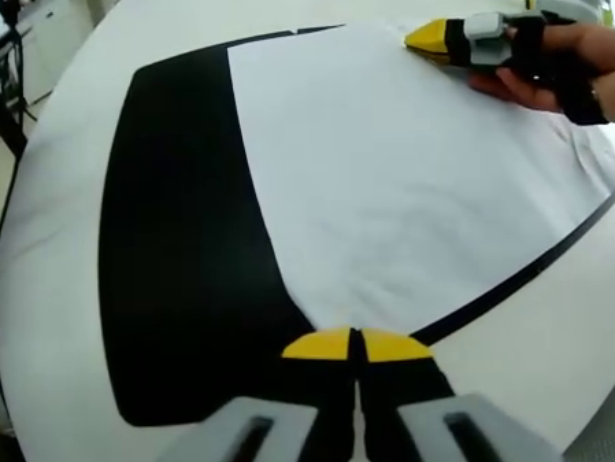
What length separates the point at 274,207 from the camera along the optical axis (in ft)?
0.52

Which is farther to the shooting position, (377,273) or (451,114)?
(451,114)

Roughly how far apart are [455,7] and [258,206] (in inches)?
20.42

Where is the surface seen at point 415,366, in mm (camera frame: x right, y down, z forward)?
(33, 45, 82)

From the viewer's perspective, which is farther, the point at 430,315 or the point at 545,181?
the point at 545,181

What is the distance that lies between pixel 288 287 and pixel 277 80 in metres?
0.17

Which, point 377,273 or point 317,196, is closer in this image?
point 377,273

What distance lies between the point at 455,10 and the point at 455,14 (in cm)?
2.9

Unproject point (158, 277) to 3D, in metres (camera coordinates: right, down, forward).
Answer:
(-0.082, 0.027, 0.141)

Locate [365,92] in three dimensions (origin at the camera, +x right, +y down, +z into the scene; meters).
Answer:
(0.043, -0.108, 0.203)

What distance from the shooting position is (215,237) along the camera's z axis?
0.15 m

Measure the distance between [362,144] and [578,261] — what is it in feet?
0.58

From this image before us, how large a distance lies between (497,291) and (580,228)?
0.10 meters

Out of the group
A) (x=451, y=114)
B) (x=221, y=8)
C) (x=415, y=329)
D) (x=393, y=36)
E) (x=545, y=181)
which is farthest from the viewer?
(x=221, y=8)

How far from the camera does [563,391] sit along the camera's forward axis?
9.7 cm

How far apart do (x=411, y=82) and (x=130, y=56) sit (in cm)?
33.5

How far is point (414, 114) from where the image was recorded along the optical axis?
0.19m

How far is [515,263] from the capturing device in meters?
0.13

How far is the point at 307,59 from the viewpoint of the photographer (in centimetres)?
23.0

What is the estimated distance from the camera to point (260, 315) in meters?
0.13

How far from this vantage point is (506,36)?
0.14 metres

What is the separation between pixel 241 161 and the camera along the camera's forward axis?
0.578ft

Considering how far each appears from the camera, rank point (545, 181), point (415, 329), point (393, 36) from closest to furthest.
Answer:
1. point (415, 329)
2. point (545, 181)
3. point (393, 36)
